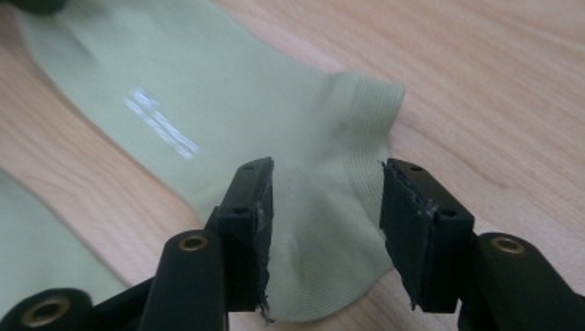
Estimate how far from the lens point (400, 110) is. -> 150 mm
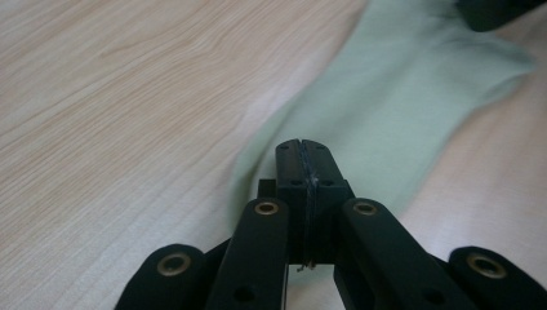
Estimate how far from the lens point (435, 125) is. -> 147 mm
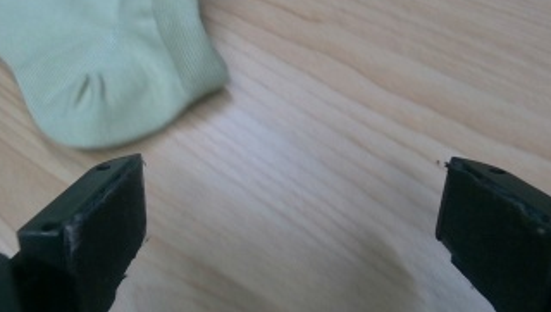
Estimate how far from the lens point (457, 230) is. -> 89 mm
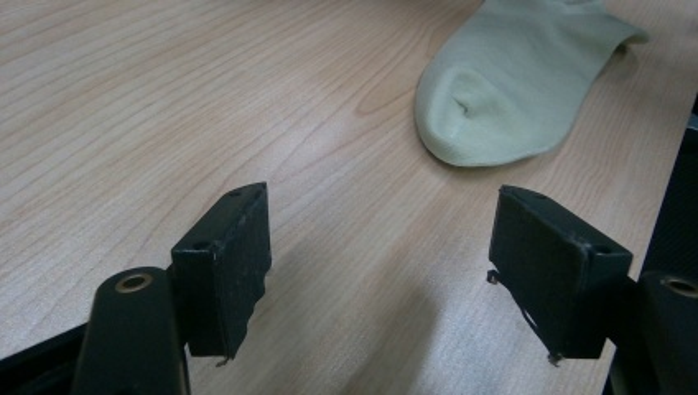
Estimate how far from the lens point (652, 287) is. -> 62 mm
